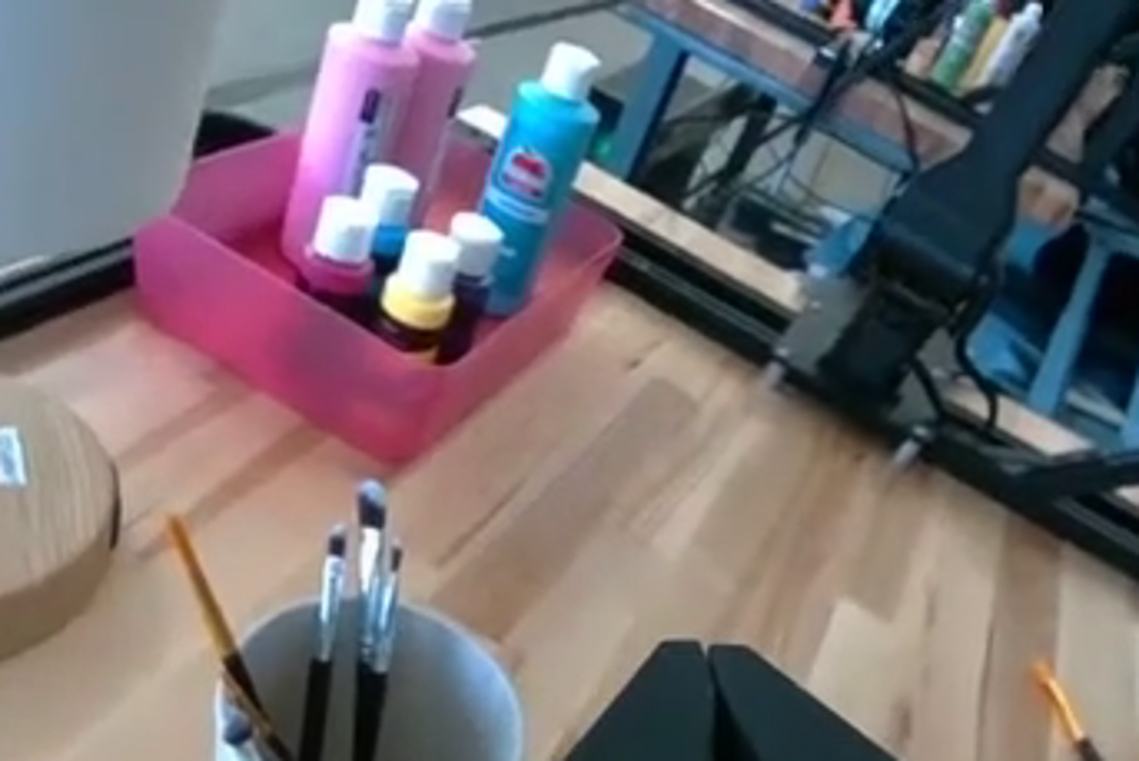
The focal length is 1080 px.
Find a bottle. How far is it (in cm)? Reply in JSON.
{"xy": [366, 68], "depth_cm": 56.7}
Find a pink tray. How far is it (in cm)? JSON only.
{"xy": [386, 400], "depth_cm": 51.5}
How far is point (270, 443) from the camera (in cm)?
51.7
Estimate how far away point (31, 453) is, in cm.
40.9
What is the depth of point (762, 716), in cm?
8.6
